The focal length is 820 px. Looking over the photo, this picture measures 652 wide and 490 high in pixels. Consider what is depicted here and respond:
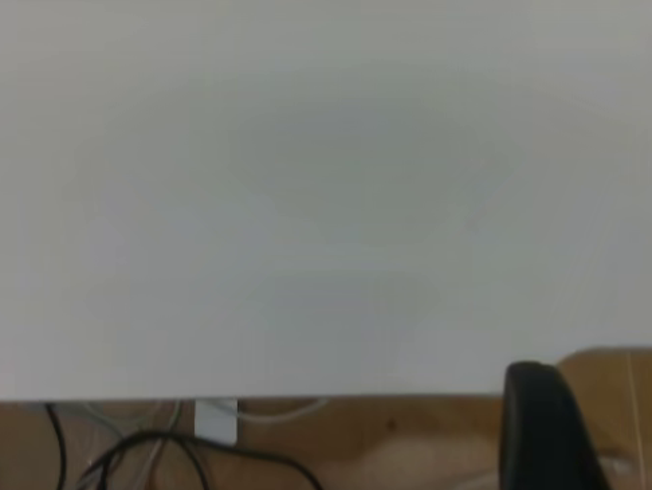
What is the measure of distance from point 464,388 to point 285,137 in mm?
176

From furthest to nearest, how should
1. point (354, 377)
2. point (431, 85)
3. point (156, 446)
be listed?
1. point (156, 446)
2. point (431, 85)
3. point (354, 377)

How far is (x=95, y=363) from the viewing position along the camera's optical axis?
45.0 cm

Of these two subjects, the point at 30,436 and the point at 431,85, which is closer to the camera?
the point at 431,85

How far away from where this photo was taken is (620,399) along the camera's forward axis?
119.2 centimetres

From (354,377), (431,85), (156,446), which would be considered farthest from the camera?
(156,446)

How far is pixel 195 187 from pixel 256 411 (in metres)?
0.783

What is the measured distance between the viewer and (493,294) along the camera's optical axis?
45.0 cm

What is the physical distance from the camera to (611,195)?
1.517 ft

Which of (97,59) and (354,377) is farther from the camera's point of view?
(97,59)

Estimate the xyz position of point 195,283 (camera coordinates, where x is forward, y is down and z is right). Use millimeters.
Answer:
(459, 21, -72)

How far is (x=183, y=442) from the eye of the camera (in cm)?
120.1

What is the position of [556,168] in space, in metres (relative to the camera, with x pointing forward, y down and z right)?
(0.468, -0.044, 0.133)

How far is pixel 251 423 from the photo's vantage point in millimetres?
1202

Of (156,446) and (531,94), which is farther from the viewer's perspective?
(156,446)

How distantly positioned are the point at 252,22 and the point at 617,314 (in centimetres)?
27.3

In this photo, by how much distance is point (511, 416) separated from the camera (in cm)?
10.9

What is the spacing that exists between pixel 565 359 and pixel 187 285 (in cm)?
21.0

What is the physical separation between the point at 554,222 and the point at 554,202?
1.2 centimetres

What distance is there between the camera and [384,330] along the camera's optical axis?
447 millimetres

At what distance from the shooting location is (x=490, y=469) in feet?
3.807

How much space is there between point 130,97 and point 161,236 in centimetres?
8.8

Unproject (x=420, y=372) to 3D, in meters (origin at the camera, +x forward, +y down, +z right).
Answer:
(0.441, 0.069, 0.051)
